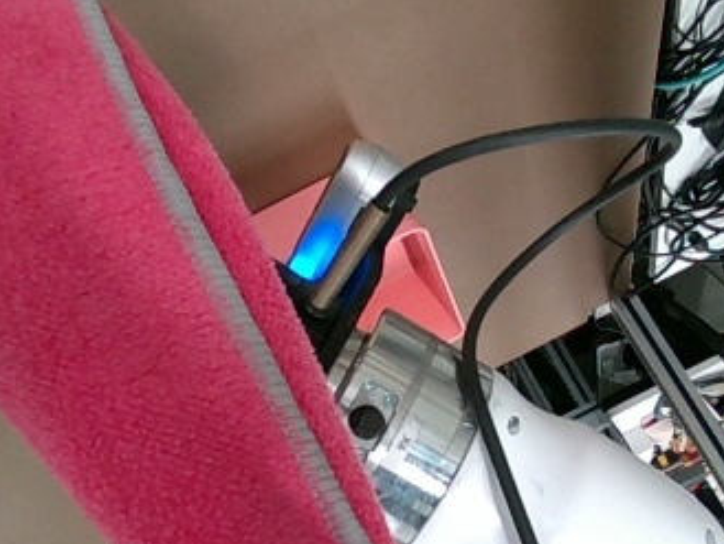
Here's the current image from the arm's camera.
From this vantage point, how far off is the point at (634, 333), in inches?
Roughly 52.2 inches from the viewpoint.
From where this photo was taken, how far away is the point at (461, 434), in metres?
0.328 metres from the camera.
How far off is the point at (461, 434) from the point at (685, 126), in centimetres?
Just about 82.8 centimetres.
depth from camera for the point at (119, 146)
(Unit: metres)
About 0.185 metres from the camera.
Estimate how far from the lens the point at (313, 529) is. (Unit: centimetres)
It's 17.6 centimetres away.
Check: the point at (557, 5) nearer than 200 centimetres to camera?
yes
